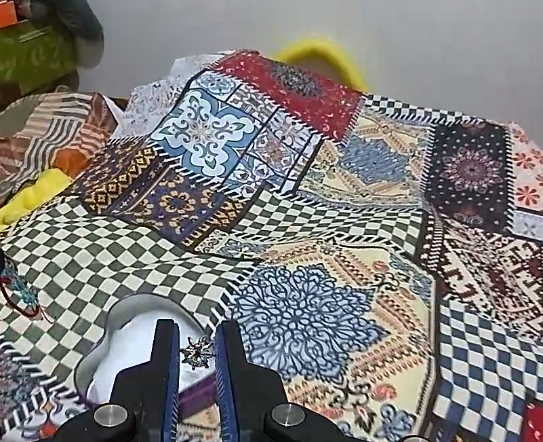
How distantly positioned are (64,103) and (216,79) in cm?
59.5

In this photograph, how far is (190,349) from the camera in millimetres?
281

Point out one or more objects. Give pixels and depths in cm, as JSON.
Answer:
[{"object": "small silver star-shaped pendant", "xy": [197, 350], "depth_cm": 27.9}]

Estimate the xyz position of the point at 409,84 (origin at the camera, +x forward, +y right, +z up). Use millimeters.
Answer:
(1292, 473, 443)

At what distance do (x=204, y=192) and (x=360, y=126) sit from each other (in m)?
0.33

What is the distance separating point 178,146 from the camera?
1.760 feet

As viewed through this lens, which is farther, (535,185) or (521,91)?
(521,91)

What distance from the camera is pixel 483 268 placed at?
1.413 feet

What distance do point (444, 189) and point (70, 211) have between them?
0.52 meters

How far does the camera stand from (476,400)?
0.839ft

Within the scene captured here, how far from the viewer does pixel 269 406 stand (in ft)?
0.28

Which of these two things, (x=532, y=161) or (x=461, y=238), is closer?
(x=461, y=238)

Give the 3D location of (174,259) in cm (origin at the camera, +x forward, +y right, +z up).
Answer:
(40.2, -9.4, -3.7)

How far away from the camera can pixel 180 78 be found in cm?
62.0

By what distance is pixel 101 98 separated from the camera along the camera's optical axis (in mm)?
950

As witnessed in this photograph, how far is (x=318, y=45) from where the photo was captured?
4.236 ft

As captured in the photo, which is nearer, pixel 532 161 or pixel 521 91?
pixel 532 161

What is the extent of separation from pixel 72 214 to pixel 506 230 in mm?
567
